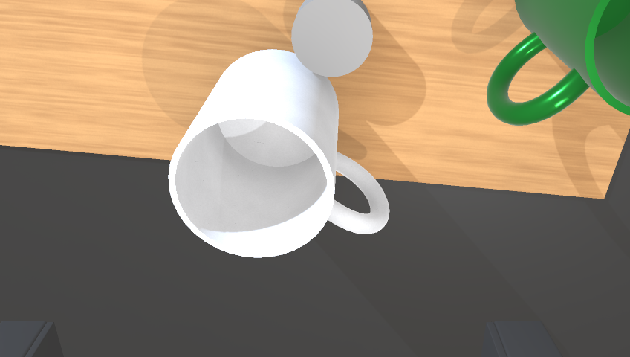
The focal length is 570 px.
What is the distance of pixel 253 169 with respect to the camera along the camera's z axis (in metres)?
0.336

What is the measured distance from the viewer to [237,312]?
409 millimetres

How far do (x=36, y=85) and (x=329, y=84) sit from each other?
17.0 cm

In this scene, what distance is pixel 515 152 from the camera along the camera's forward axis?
33.5 cm

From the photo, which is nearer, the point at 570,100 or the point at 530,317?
the point at 570,100

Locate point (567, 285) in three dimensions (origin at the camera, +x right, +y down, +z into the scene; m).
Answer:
(0.169, 0.071, 0.381)

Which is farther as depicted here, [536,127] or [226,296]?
[226,296]

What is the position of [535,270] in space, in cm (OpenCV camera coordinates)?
(14.5, 6.0, 37.7)

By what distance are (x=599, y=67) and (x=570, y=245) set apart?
14.4 centimetres

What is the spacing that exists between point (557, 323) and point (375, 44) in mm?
237

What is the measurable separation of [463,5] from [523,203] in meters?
0.130

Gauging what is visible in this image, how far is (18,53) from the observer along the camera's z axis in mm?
323

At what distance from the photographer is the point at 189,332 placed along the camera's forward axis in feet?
1.382

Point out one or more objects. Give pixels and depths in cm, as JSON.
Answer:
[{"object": "cap", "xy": [332, 36], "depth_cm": 28.9}, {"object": "mug", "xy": [266, 163], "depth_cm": 34.3}]

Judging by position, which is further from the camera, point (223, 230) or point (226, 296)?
point (226, 296)

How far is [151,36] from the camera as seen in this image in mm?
314

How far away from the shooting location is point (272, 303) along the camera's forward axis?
0.403 meters

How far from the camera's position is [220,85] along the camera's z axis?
0.285 m
